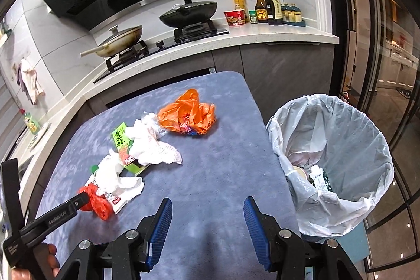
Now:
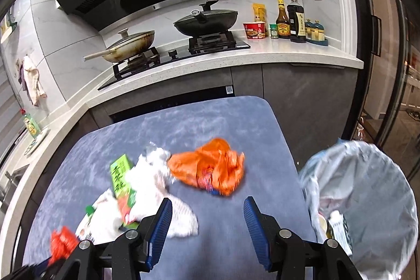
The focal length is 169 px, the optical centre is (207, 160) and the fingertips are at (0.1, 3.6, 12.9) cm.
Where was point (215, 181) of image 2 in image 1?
[191, 121]
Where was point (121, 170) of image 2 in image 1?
[121, 132]
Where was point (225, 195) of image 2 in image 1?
[201, 134]
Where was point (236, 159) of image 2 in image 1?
[208, 108]
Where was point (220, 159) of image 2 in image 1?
[194, 105]
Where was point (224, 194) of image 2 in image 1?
[200, 133]
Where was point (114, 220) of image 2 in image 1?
[116, 167]
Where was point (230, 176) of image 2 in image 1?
[204, 119]
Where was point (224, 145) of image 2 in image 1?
[195, 94]
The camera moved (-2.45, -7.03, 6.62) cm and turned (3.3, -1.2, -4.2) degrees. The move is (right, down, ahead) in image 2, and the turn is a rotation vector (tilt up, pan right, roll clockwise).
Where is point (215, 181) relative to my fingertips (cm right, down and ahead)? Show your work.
Match in image 1: (191, 121)
Lens distortion: small
Without the rotation = (191, 121) rotated by (-3.3, 1.2, 4.2) degrees = (197, 130)
Parallax in y = 130 - 181 = -51 px
Pixels from centre = 130 - 160 = -30 px
Depth = (focal length * move down - pixels from centre * move ahead) / parallax = (169 * (-7.03) - (-30) * 6.62) / (-51) = (-1188.07 - (-198.6)) / (-51) = -989.47 / (-51) = 19.4 cm
Right of the camera = (x - centre x) * depth / focal length = (215 - 207) * 19.4 / 169 = 0.9 cm
Down from the camera = (y - centre y) * depth / focal length = (181 - 160) * 19.4 / 169 = 2.4 cm
From the fingertips = (right, down, depth) - fingertips = (0.9, 2.4, 19.4) - (0.1, 3.6, 12.9) = (0.8, -1.2, 6.5) cm
Between the fingers? no
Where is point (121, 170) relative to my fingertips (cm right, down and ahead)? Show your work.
Match in image 1: (121, 132)
Lens distortion: too large to triangulate
Depth by eye ≈ 26.4 cm
Right of the camera ≈ -14.9 cm
Down from the camera ≈ 1.7 cm
From the fingertips = (right, down, depth) - fingertips = (-14.9, 1.7, 26.4) - (0.1, 3.6, 12.9) = (-15.0, -1.9, 13.5) cm
Between the fingers? no
